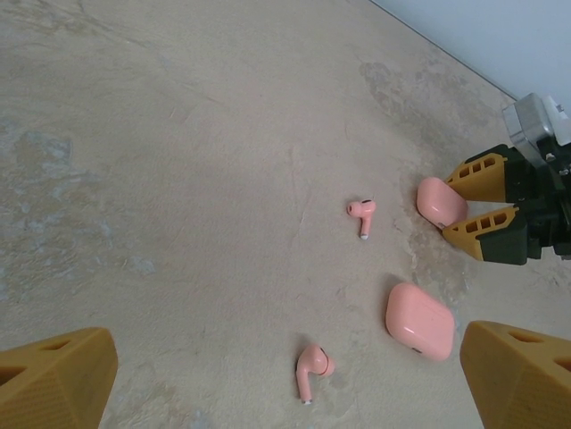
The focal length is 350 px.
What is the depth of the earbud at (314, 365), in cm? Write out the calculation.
Actual size ≈ 2.5 cm
Opposite edges: (298, 387), (324, 352)
Size in the image = √((324 - 298)² + (387 - 352)²) = 44 px
Distance = focal length · actual size / size in the image = 350 · 2.5 / 44 = 19.9 cm
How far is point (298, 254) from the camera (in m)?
0.245
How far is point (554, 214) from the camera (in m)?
0.264
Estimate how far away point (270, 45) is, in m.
0.317
